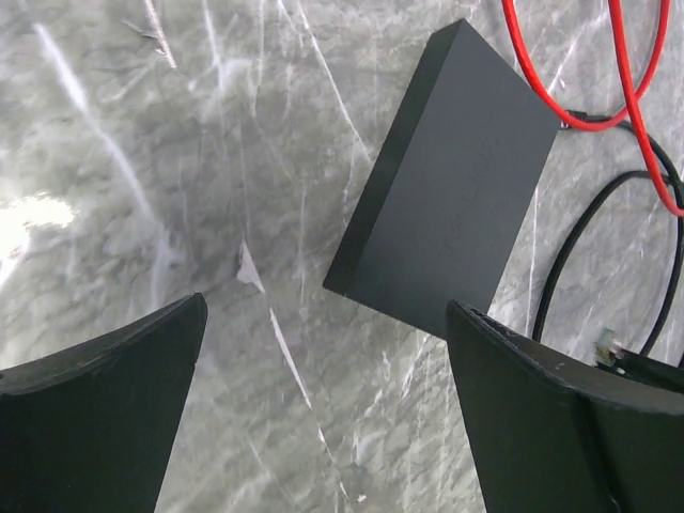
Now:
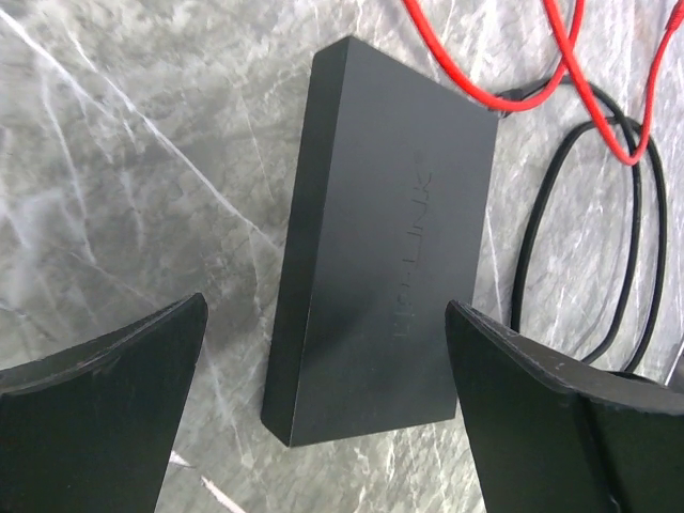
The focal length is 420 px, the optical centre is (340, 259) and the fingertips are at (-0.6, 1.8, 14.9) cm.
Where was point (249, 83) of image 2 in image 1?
[382, 38]
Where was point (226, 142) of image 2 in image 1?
[357, 71]
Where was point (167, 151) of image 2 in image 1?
[319, 62]
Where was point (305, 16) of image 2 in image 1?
[431, 6]
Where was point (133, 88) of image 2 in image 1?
[311, 14]
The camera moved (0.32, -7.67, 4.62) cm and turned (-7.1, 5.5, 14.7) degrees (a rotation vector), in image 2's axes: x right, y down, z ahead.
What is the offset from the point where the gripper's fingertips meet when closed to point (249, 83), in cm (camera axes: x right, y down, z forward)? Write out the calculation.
Match in image 1: (382, 38)
Lens distortion: small
Without the rotation = (382, 38) rotated by (7.1, -5.5, -14.7) degrees = (275, -32)
Shift in y = -32 - 83 = -115 px
Pixels from centre = -32 - 259 = -291 px
Depth = (focal length * move down - pixels from centre * move ahead) / shift = (420 * (-7.67) - (-291) * 4.62) / (-115) = (-3221.4 - (-1344.42)) / (-115) = -1876.98 / (-115) = 16.3 cm
Right of the camera = (x - centre x) * depth / focal length = (249 - 340) * 16.3 / 420 = -3.5 cm
Down from the camera = (y - centre y) * depth / focal length = (83 - 259) * 16.3 / 420 = -6.8 cm
Offset = (right, down, depth) - fingertips = (-3.5, -6.8, 16.3) - (-0.6, 1.8, 14.9) = (-2.9, -8.6, 1.4) cm
Is that point where the fingertips would close? no
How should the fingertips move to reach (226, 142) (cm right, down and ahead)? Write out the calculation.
Match in image 1: (357, 71)
Lens distortion: small
Without the rotation = (357, 71) rotated by (7.1, -5.5, -14.7) degrees = (258, 11)
Shift in y = 11 - 142 = -131 px
Pixels from centre = 11 - 259 = -248 px
Depth = (focal length * move down - pixels from centre * move ahead) / shift = (420 * (-7.67) - (-248) * 4.62) / (-131) = (-3221.4 - (-1145.76)) / (-131) = -2075.64 / (-131) = 15.8 cm
Right of the camera = (x - centre x) * depth / focal length = (226 - 340) * 15.8 / 420 = -4.3 cm
Down from the camera = (y - centre y) * depth / focal length = (142 - 259) * 15.8 / 420 = -4.4 cm
Offset = (right, down, depth) - fingertips = (-4.3, -4.4, 15.8) - (-0.6, 1.8, 14.9) = (-3.7, -6.2, 0.9) cm
Is that point where the fingertips would close? no
